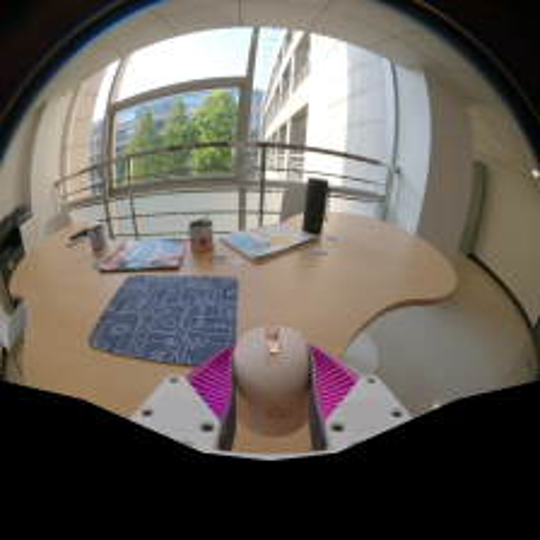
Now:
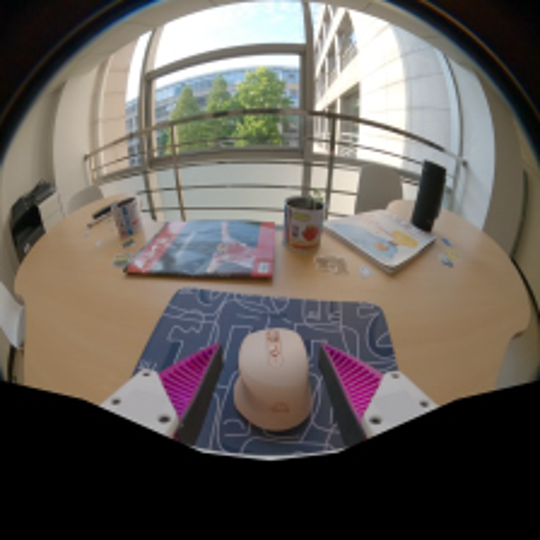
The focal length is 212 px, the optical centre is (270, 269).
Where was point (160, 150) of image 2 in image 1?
[118, 181]
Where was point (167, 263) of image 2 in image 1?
[123, 264]
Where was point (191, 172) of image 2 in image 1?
[144, 201]
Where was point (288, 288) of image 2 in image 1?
[185, 272]
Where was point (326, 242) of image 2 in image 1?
[219, 246]
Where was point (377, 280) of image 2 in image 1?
[243, 265]
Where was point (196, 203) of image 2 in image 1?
[148, 230]
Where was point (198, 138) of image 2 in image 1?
[151, 170]
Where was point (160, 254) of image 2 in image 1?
[119, 260]
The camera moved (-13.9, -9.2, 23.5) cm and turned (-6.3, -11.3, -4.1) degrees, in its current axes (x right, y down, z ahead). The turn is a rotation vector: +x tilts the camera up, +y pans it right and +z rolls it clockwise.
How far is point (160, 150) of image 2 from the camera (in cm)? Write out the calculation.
Match in image 1: (118, 181)
Lens distortion: too large to triangulate
Depth: about 162.4 cm
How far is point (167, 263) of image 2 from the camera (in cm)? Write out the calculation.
Match in image 1: (123, 264)
Lens distortion: too large to triangulate
Depth: about 35.2 cm
